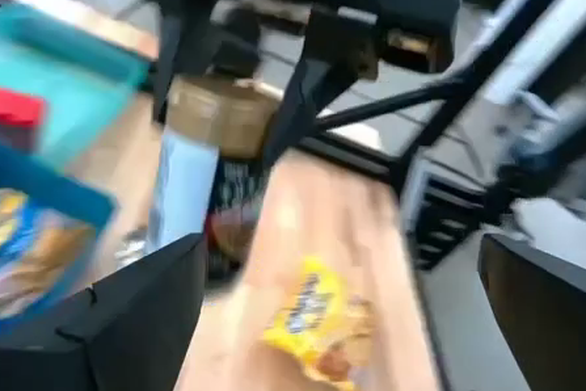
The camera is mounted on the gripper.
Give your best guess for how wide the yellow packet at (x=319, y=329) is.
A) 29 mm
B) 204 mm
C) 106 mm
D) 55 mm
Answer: C
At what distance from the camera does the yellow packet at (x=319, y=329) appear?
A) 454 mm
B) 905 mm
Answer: A
